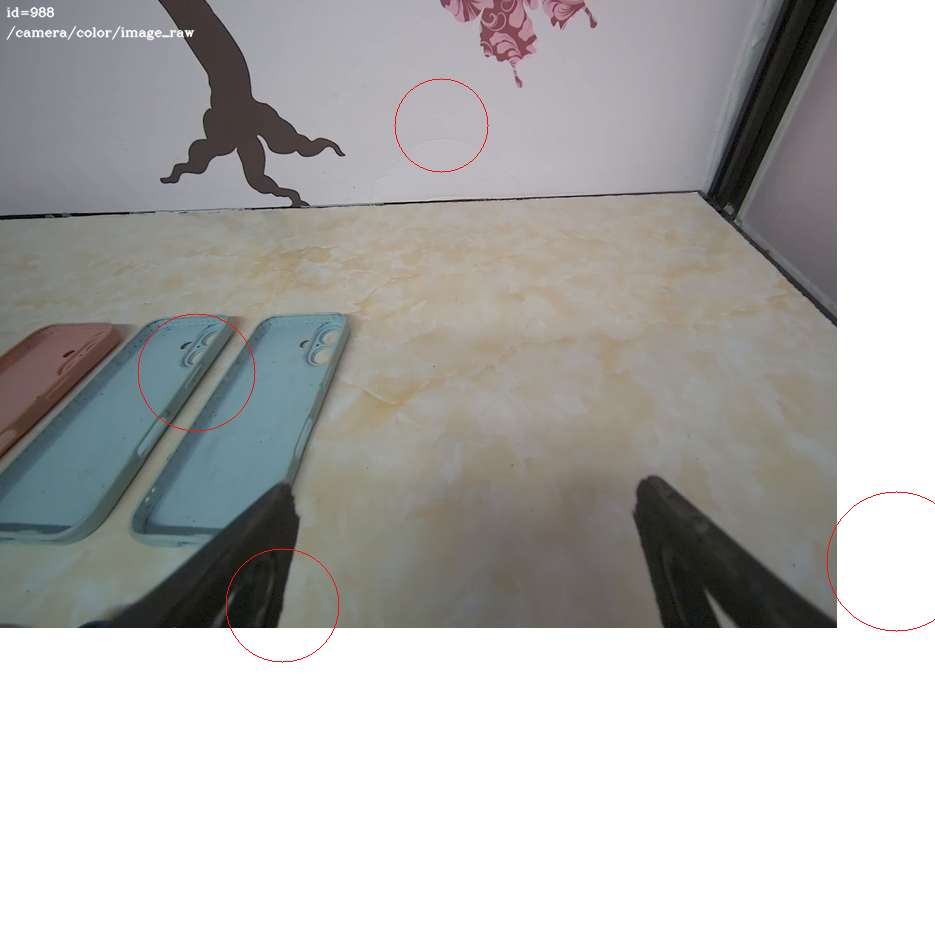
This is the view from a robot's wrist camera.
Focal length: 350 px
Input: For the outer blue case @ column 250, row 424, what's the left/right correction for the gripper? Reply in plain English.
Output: Lining my fingers up with the outer blue case @ column 250, row 424 takes a sideways move of 0.132 m left.
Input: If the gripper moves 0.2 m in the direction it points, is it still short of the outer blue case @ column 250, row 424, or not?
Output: no
